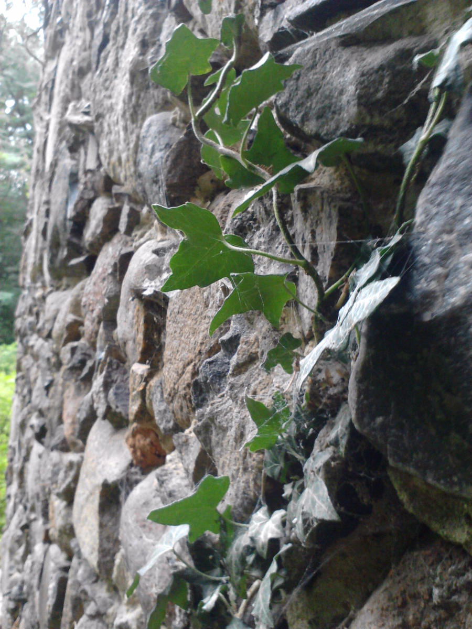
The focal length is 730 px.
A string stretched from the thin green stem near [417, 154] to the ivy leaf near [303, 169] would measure 6.2 centimetres.
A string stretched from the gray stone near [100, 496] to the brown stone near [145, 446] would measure 9.2 centimetres.
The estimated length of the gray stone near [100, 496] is 15.5 centimetres.
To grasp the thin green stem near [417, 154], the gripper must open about 0.4 centimetres.
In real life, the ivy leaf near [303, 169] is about 8.3 centimetres long.
